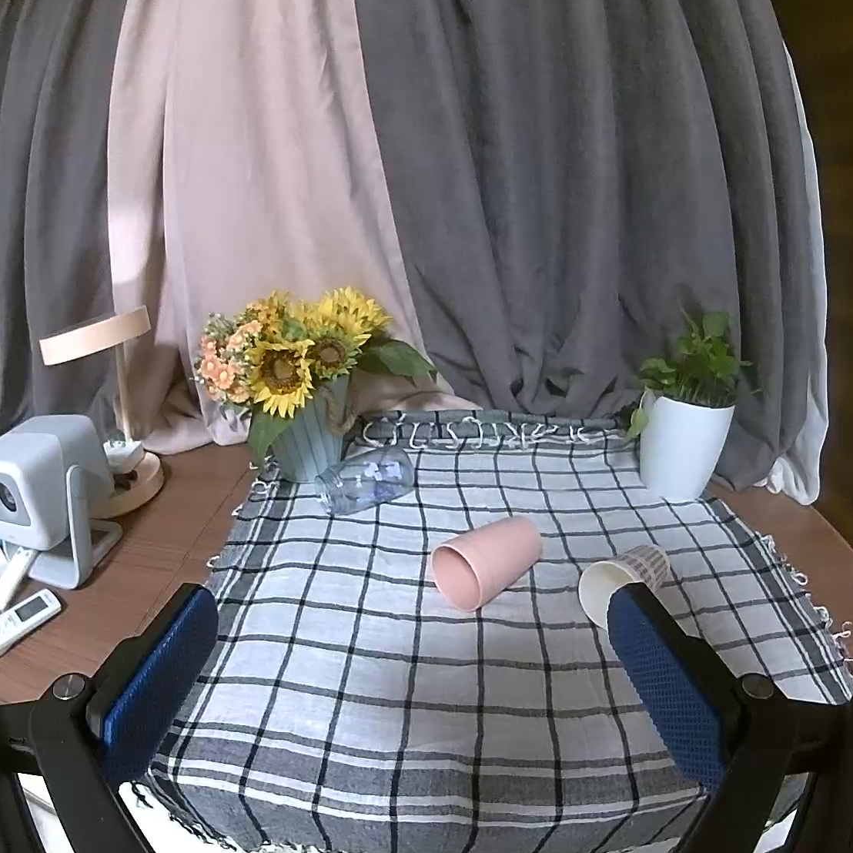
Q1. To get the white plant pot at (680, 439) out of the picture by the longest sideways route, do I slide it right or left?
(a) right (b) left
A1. b

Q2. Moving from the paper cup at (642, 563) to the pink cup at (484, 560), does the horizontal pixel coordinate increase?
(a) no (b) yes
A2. a

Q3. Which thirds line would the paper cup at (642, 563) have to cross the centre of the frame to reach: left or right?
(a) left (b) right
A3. a

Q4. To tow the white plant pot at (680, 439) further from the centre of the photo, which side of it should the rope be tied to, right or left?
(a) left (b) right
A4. b

